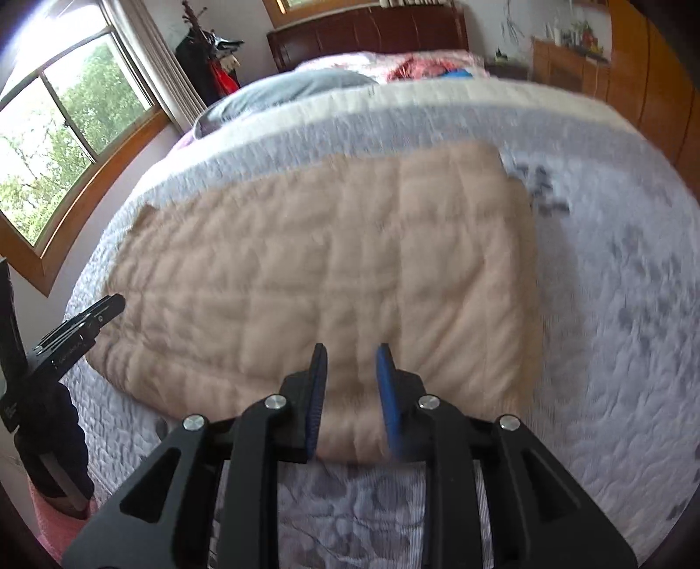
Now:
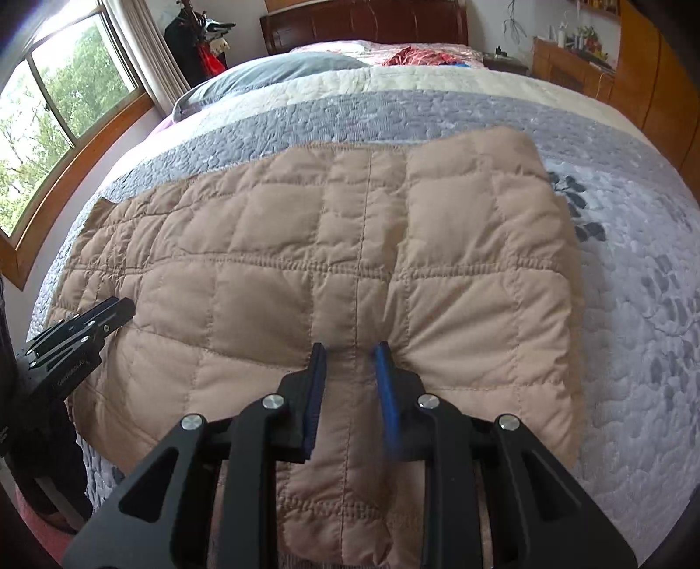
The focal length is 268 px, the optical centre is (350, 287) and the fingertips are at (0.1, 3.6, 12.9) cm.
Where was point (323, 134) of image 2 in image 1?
[337, 148]
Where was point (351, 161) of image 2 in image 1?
[360, 169]
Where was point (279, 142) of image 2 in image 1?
[301, 155]
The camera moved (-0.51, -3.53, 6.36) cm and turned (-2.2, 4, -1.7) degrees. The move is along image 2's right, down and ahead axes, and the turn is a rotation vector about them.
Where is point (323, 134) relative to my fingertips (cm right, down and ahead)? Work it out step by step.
In image 1: (337, 148)
Lens distortion: too large to triangulate
Depth by eye ~ 26.4 cm
Right of the camera ~ -3.1 cm
Down from the camera ~ -17.0 cm
From the fingertips = (right, down, depth) - fingertips = (-3.1, -17.0, 26.4) - (0.1, 3.6, 12.9) = (-3.2, -20.6, 13.5) cm
Between the fingers? no
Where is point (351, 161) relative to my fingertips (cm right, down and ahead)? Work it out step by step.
In image 1: (360, 169)
Lens distortion: small
Without the rotation = (360, 169) rotated by (2.2, -4, 1.7) degrees = (345, 157)
Shift in x = 345 - 351 = -6 px, too small to triangulate
Depth by eye ~ 16.8 cm
Right of the camera ~ 0.1 cm
Down from the camera ~ -8.5 cm
From the fingertips = (right, down, depth) - fingertips = (0.1, -8.5, 16.8) - (0.1, 3.6, 12.9) = (0.0, -12.1, 3.9) cm
Between the fingers? no
